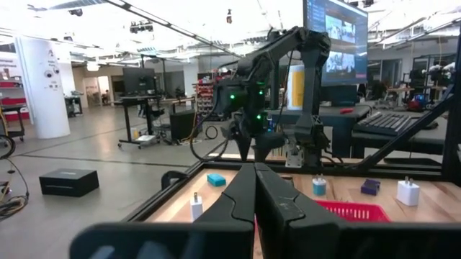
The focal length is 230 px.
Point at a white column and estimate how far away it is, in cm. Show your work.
Location: (44, 92)
Edge pixels: (33, 39), (53, 137)
Size in the image = sqrt((53 - 33)^2 + (137 - 39)^2) = 100 px
Physical size ≈ 187.0 cm
Distance = focal length * physical size / size in the image = 230 * 187.0 / 100 = 430.1 cm
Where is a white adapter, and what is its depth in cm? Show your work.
Location: (407, 188)
Edge pixels: (407, 205), (409, 179)
Size in the image = sqrt((409 - 407)^2 + (205 - 179)^2) = 26 px
Physical size ≈ 5.9 cm
Distance = focal length * physical size / size in the image = 230 * 5.9 / 26 = 52.2 cm
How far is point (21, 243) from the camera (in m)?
1.738
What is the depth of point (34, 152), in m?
3.972
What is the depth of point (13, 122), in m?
4.819
